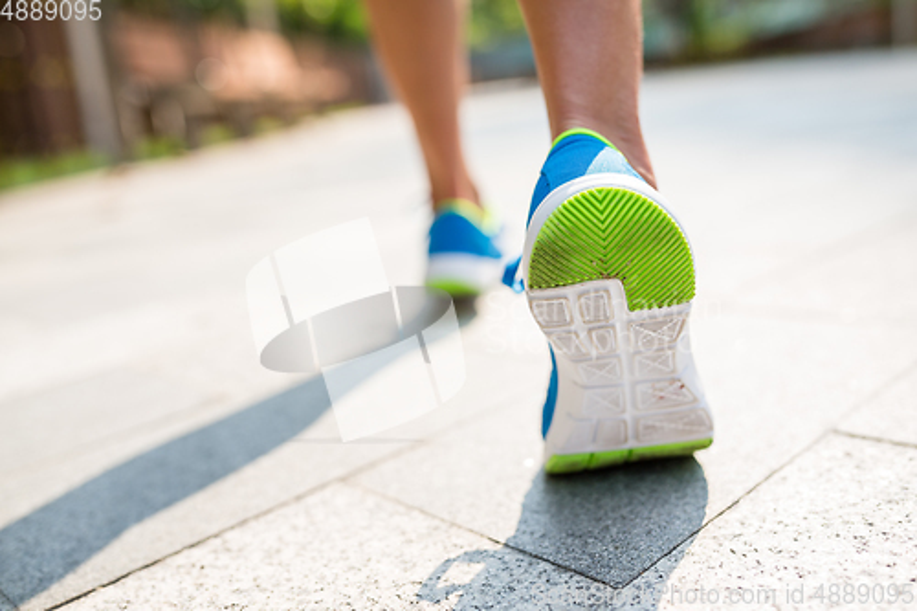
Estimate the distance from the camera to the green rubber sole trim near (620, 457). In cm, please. 76.9 cm
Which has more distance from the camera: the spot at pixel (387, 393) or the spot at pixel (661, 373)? the spot at pixel (387, 393)
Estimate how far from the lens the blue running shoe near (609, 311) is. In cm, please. 72.2 cm
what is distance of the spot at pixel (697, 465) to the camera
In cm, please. 78.5 cm
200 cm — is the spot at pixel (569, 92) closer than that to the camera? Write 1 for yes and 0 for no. 1
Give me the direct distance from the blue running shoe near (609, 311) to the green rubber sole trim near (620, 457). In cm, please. 9.9 cm
